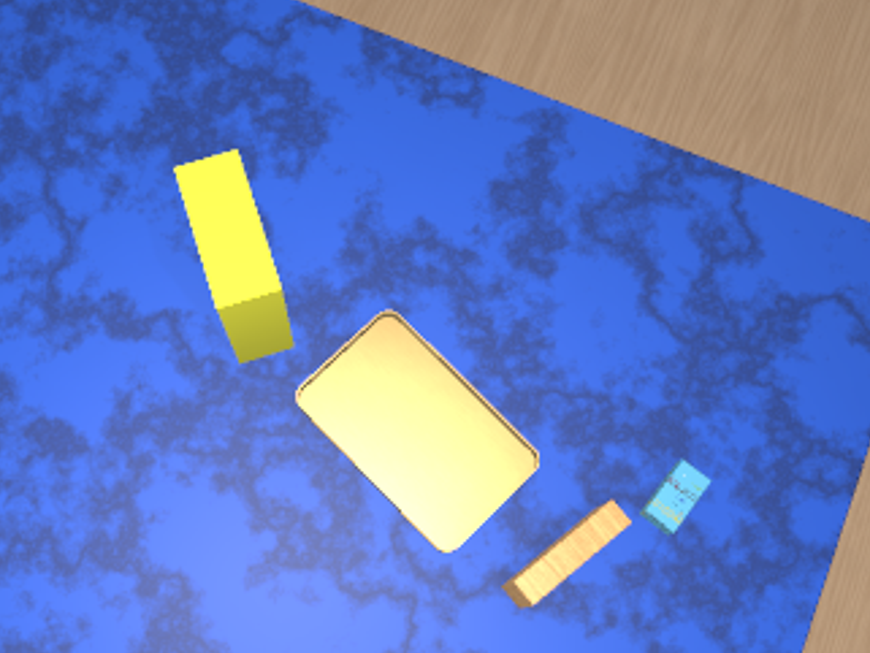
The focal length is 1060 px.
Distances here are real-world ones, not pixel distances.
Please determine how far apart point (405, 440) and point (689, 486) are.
11 inches.

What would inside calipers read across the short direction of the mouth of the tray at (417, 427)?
5 inches.

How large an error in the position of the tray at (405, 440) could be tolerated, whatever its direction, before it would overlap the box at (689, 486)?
4 inches.

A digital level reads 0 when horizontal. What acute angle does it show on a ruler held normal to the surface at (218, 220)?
90 deg.

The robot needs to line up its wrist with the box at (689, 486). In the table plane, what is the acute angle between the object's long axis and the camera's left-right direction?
53 deg.

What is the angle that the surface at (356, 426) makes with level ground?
0 deg.

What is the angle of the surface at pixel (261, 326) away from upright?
0 deg.

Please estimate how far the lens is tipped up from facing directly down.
17 deg.

